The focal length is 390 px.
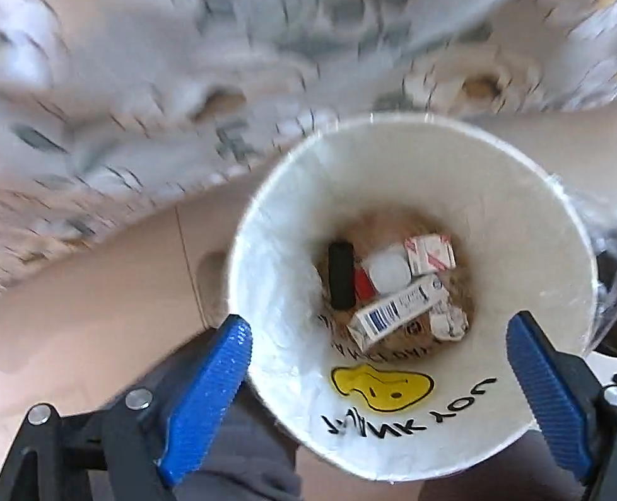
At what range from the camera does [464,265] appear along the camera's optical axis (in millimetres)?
451

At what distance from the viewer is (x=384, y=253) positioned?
1.503 ft

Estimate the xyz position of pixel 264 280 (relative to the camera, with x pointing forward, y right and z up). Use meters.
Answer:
(0.288, -0.033, -0.023)

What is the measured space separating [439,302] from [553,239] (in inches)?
8.02

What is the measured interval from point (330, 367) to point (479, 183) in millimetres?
219

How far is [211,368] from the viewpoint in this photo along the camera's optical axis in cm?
9.4

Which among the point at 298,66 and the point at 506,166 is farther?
the point at 506,166

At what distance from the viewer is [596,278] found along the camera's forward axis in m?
0.207

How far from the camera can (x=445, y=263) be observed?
440 mm

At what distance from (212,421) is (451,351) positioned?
369mm

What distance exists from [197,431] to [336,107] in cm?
18.2

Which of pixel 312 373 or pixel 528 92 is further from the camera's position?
pixel 312 373

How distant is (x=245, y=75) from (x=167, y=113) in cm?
3.7

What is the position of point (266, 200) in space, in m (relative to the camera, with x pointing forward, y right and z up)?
(0.251, -0.028, 0.032)

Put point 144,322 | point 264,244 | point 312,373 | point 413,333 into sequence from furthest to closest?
point 144,322 > point 413,333 > point 312,373 > point 264,244

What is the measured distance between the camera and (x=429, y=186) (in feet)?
1.182

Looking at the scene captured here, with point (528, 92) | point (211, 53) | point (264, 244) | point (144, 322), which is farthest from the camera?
point (144, 322)

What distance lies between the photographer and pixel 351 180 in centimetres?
33.5

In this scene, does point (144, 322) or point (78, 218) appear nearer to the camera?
point (78, 218)

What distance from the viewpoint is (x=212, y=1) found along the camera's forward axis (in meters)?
0.092

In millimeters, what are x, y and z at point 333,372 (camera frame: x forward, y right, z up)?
(358, 21, -117)

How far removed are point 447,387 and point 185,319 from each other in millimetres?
386

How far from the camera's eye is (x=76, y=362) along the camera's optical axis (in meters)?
0.584
